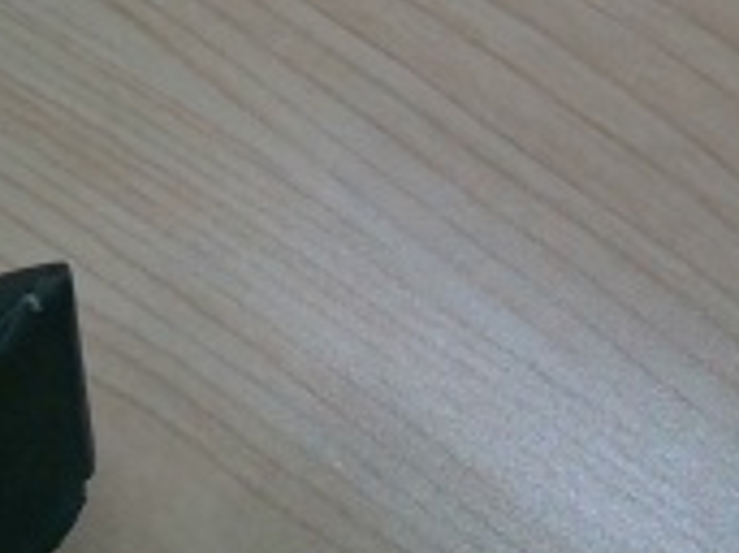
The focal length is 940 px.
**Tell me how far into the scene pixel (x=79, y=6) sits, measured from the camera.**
15.7 cm.

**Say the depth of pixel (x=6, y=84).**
15.0 cm.

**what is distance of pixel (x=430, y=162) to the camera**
13.5 cm.

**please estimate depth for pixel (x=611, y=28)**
14.3 cm.

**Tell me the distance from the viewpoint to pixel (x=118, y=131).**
14.4 cm.

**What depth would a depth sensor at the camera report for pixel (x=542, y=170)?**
13.2 cm.

